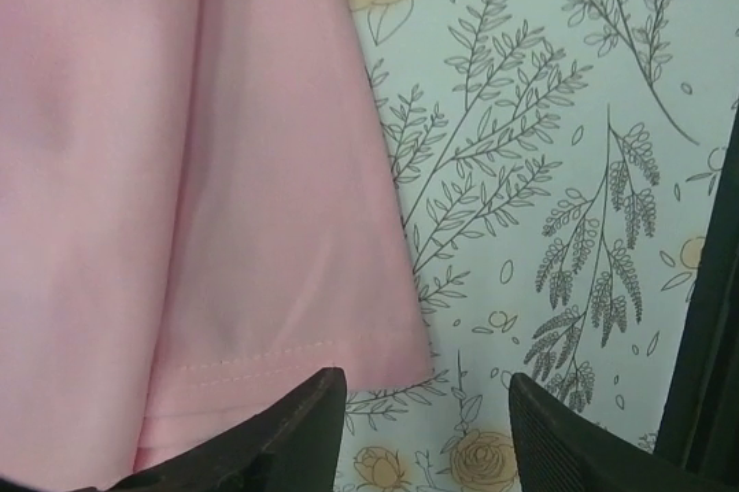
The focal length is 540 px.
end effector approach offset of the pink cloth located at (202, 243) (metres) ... 0.05
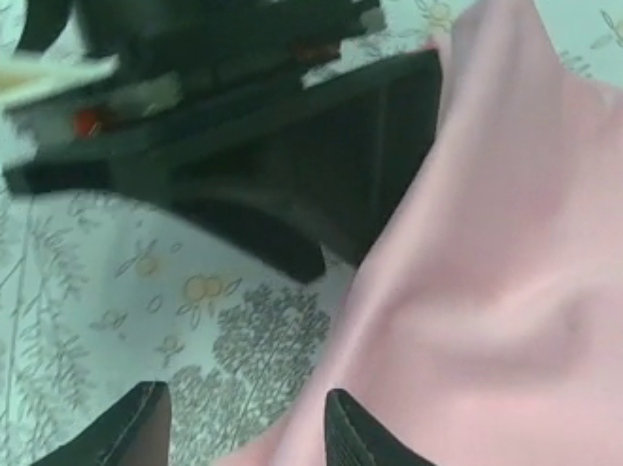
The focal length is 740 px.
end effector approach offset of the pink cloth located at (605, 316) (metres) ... 0.07
